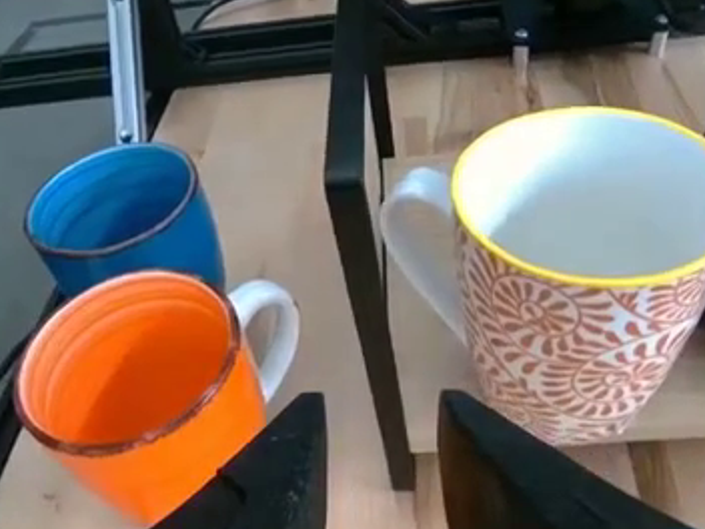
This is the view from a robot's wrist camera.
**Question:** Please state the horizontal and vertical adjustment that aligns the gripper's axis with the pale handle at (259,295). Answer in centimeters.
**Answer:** Move the gripper 4.0 centimeters left and 3.9 centimeters down.

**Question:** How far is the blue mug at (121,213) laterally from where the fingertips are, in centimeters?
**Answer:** That's 12.6 centimeters left.

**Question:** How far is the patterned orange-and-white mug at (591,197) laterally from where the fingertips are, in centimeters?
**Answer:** That's 8.1 centimeters right.

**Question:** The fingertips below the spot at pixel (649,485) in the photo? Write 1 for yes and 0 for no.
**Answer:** 0.

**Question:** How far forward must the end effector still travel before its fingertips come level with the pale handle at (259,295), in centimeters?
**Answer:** Something like 17.4 centimeters.

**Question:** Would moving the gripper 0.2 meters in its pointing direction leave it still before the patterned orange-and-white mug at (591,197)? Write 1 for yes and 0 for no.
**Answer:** 0

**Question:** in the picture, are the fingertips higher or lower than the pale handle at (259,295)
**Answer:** In the picture, the fingertips appear lower than the pale handle at (259,295).

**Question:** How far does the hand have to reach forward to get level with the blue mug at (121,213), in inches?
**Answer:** The blue mug at (121,213) is 10.3 inches ahead.

